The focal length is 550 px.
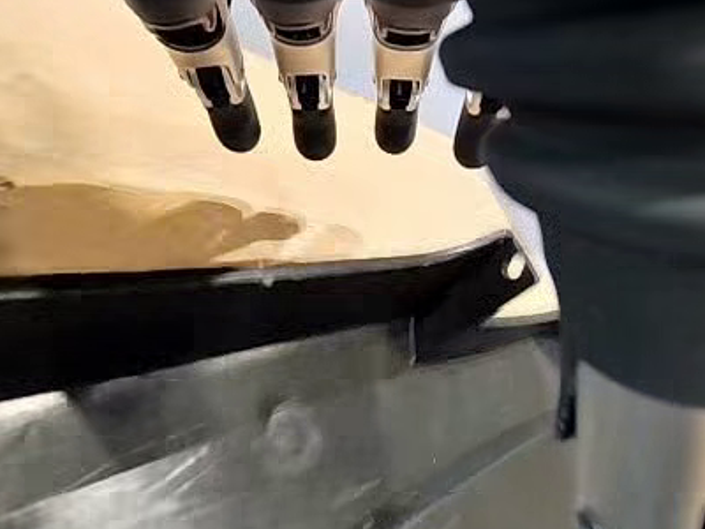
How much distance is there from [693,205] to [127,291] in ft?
0.378

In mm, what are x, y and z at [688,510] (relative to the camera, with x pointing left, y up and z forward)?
(-41, -30, 67)

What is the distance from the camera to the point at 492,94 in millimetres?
62

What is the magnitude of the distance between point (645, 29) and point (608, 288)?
26 mm

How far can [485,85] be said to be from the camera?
62mm

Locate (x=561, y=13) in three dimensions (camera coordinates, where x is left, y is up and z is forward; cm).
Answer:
(-1.9, 2.3, 5.2)

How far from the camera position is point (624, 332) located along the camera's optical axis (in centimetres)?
6.1

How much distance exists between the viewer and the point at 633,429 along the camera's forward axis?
6.6 centimetres

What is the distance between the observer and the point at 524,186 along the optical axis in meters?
0.063

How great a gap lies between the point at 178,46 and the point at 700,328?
0.349 feet

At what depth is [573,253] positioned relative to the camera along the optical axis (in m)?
0.062

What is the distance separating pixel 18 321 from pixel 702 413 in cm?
12.6

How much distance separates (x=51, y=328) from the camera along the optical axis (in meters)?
0.127

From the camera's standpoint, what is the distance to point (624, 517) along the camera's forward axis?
0.073 metres

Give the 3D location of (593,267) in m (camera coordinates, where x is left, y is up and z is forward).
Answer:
(-0.026, 0.000, 0.061)

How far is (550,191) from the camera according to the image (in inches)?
2.35
